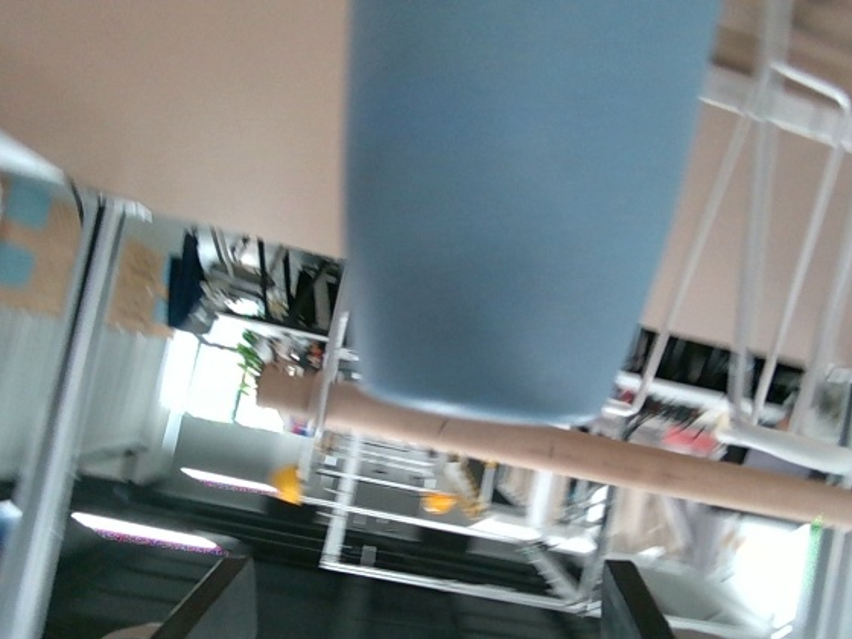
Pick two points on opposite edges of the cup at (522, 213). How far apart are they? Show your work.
Real span: about 7.0 cm
Edges: (347, 213), (673, 213)
Apparent span = 673 - 347 = 326 px
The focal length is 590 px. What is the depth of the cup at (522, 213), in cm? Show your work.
Depth = focal length * real span / apparent span = 590 * 7.0 / 326 = 12.7 cm
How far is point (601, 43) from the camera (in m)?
0.113
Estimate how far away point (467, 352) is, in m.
0.128
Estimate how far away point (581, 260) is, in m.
0.123
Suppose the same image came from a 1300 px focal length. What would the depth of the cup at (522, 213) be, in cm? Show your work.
Depth = focal length * real span / apparent span = 1300 * 7.0 / 326 = 27.9 cm
